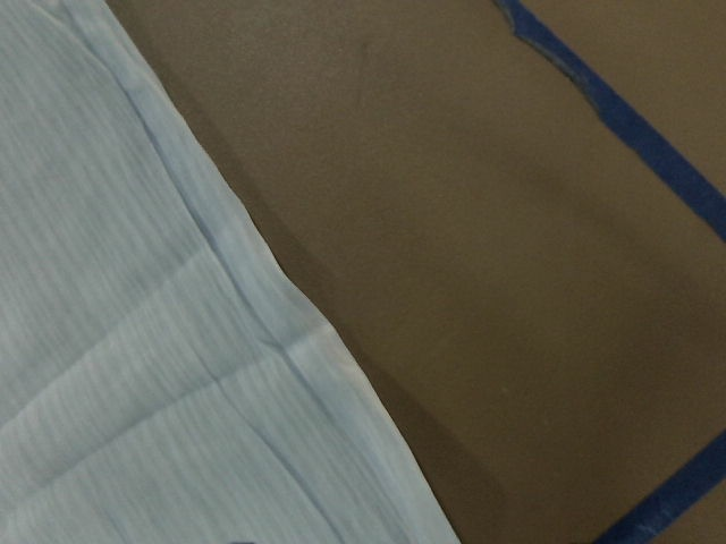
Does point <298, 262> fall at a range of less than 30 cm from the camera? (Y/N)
Y
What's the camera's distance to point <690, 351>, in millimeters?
161 mm
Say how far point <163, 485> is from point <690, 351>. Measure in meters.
0.175 m
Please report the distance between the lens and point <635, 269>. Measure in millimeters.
165 mm
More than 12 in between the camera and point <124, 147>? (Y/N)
N
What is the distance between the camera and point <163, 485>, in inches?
7.0 in
